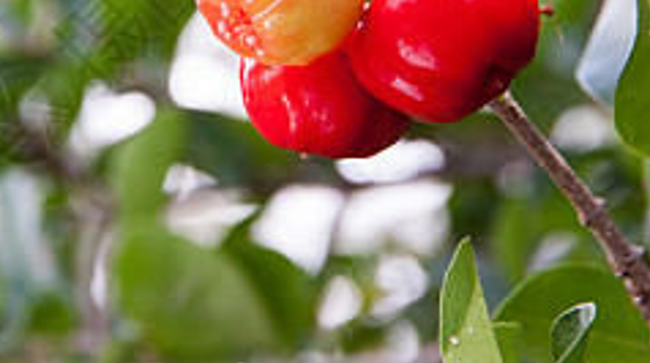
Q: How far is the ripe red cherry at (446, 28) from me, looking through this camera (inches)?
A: 7.7 in from the camera.
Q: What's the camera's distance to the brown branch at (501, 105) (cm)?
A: Maybe 20.2 cm.
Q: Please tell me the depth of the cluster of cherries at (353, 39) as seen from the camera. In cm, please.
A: Approximately 20.7 cm.
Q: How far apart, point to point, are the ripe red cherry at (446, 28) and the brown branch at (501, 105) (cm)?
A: It comes to 1.3 cm.
